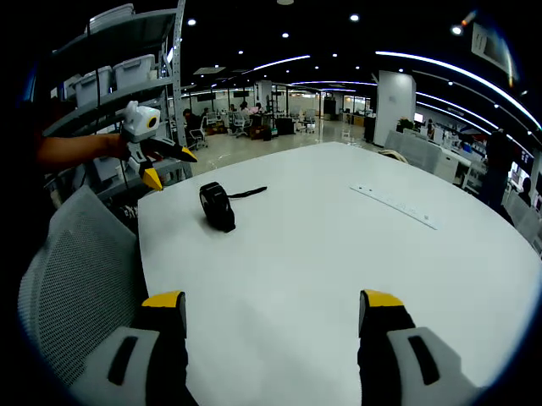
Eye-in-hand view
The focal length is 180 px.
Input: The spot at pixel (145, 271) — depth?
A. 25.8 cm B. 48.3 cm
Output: A. 25.8 cm
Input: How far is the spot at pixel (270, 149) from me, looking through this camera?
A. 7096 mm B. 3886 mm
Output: B. 3886 mm
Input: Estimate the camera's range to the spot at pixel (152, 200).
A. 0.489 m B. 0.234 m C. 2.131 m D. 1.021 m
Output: A. 0.489 m
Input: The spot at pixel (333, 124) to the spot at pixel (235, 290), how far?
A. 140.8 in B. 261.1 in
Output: B. 261.1 in
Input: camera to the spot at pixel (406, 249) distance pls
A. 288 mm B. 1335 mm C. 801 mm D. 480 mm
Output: A. 288 mm
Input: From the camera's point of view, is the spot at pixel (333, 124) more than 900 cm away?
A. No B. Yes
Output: A. No
